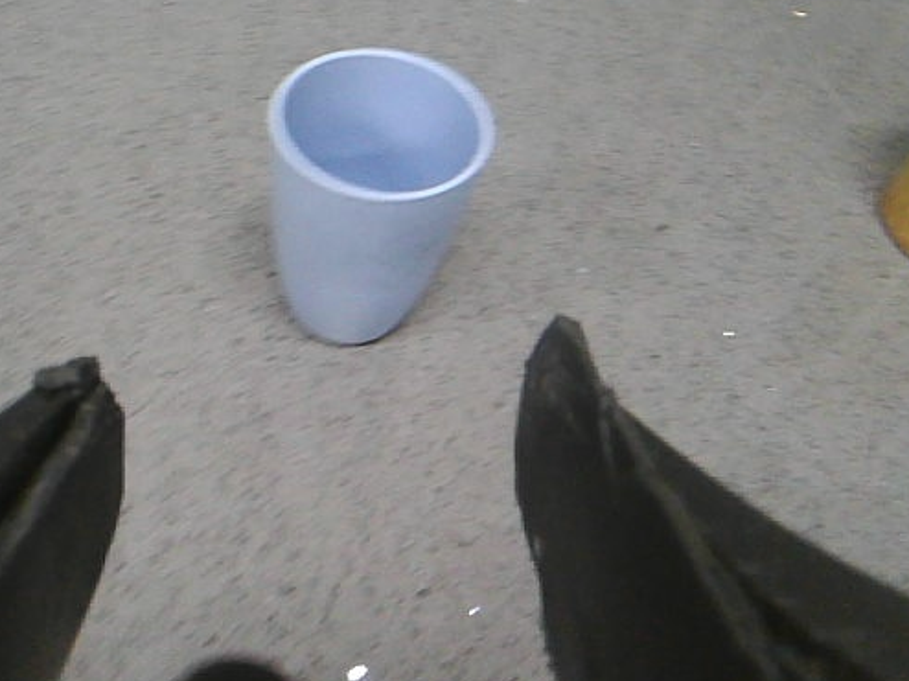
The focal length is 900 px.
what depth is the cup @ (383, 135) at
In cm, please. 36.7 cm
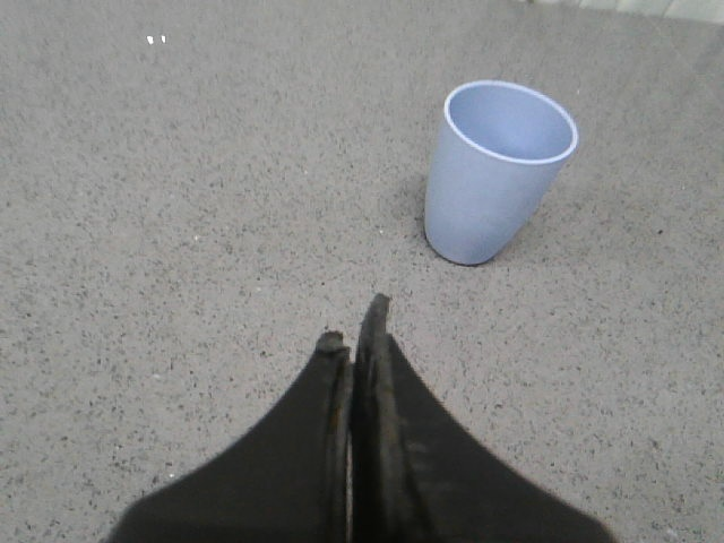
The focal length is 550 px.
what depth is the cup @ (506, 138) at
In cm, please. 36.9 cm
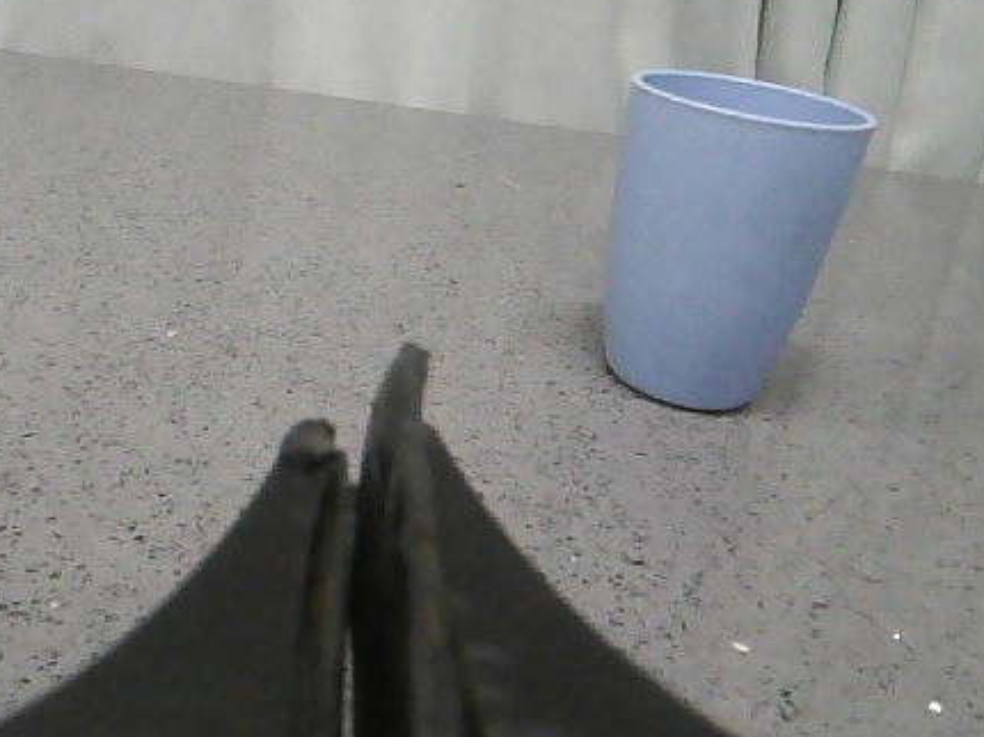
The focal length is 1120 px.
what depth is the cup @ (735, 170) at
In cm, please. 34.9 cm
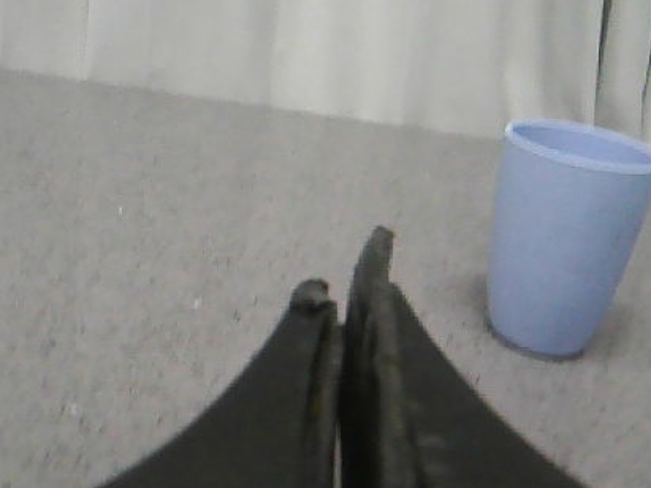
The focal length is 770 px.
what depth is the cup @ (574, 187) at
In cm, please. 36.5 cm
